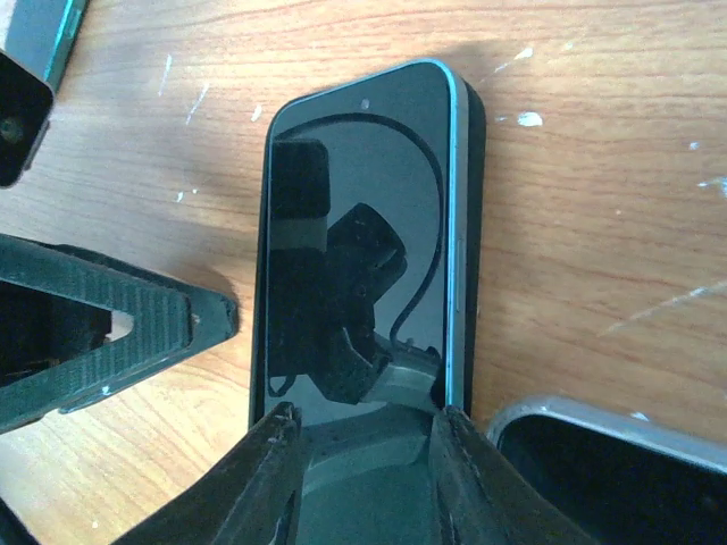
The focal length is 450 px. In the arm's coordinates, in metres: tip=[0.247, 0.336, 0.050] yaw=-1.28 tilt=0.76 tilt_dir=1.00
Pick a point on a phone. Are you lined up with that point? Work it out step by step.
Phone: pixel (375, 169)
Where the gripper would land if lowered vertically: (409, 404)
Gap right in the image ≈ -0.010 m
Gap up in the image ≈ 0.061 m
Image right, in the arm's axes = (cos(yaw), sin(yaw)) = (cos(-1.28), sin(-1.28)) = (0.287, -0.958)
Image up, in the arm's axes = (-sin(yaw), cos(yaw)) = (0.958, 0.287)
Move = gap right × image right + gap up × image up = -0.010 × (0.287, -0.958) + 0.061 × (0.958, 0.287) = (0.056, 0.027) m
New position = tip + move = (0.247, 0.336) + (0.056, 0.027) = (0.303, 0.363) m
Distance to move = √(0.056² + 0.027²) = 0.062 m
Lined up (within 0.02 m)? 0.062 ≥ 0.02, so no
